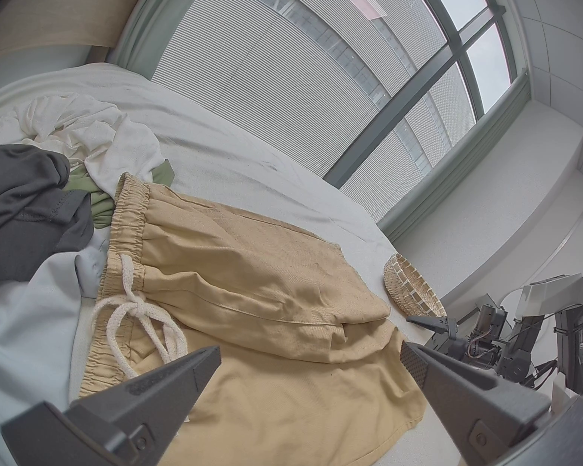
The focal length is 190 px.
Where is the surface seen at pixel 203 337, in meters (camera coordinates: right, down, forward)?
(-0.078, 0.089, 0.146)

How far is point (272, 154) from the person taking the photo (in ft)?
2.92

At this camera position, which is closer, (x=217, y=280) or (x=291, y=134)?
(x=217, y=280)

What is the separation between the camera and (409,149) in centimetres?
134.8

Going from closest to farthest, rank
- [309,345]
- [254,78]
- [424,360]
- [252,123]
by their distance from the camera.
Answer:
1. [424,360]
2. [309,345]
3. [254,78]
4. [252,123]

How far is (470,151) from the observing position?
131.4cm

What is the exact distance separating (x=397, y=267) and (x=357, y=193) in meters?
1.17

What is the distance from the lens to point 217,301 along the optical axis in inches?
5.91

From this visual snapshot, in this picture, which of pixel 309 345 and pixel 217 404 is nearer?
pixel 217 404

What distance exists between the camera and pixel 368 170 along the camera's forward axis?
1410mm

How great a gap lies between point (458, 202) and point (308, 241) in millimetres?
1982

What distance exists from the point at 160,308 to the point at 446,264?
2.07 m

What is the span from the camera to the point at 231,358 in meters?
0.15

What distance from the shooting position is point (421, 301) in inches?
15.85

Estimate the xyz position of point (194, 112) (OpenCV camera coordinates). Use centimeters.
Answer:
(-38.3, -48.0, 65.9)

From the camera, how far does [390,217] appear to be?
168.0cm

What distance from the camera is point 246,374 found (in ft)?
0.49

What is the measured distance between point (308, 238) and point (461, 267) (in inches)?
70.62

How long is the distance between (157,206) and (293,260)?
0.755ft

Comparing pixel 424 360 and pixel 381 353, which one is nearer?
pixel 424 360

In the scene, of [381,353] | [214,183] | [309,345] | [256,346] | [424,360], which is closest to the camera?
[424,360]

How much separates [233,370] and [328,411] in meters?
0.12

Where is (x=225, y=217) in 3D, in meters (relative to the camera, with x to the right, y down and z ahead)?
(-0.101, -0.025, 0.291)
